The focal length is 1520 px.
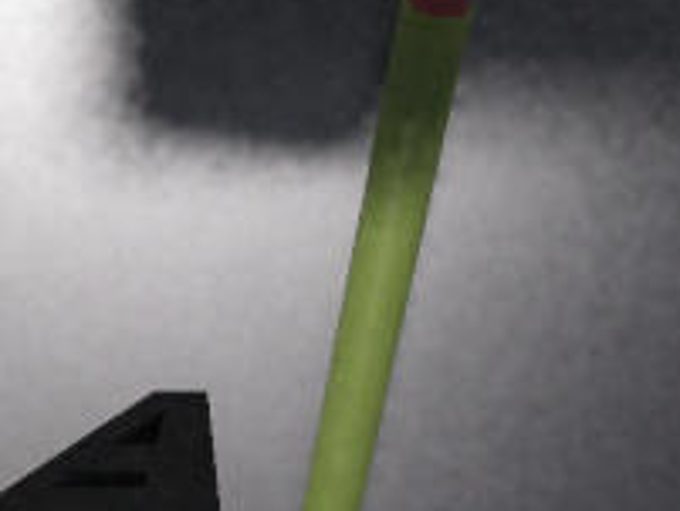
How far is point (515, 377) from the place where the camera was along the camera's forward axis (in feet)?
0.657

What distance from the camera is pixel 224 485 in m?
0.212

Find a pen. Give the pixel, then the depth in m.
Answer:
[367,346], 0.188 m

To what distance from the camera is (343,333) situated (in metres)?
0.189

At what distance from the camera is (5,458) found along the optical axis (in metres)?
0.210

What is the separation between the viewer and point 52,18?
174 mm
